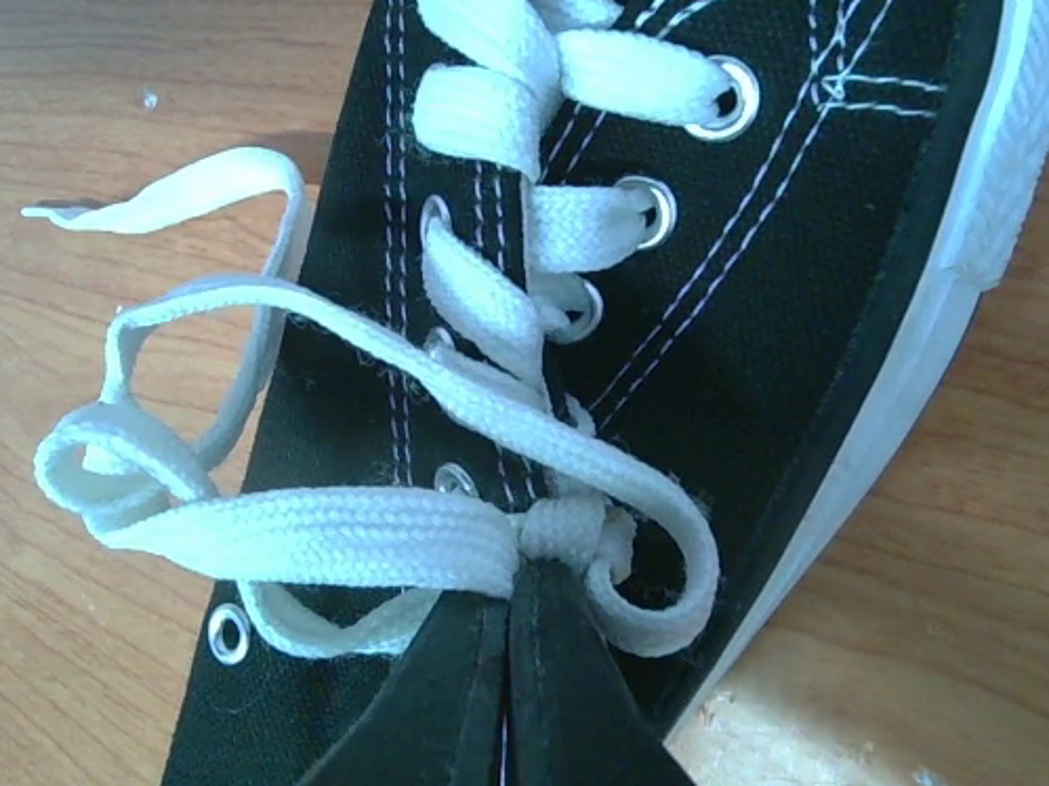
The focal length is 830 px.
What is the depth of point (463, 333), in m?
0.099
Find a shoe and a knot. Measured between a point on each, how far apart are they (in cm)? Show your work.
Shoe: pixel (696, 127), depth ≈ 9.4 cm
Knot: pixel (574, 530), depth ≈ 8.9 cm
Offset in the image plane ≈ 4.7 cm
Depth offset = 9.4 - 8.9 = 0.5 cm
Straight-line distance = sqrt(offset in the image plane^2 + depth offset^2) = sqrt(4.7^2 + 0.5^2) = 4.7 cm
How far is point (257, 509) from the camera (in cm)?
8.6
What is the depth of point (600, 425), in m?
0.105
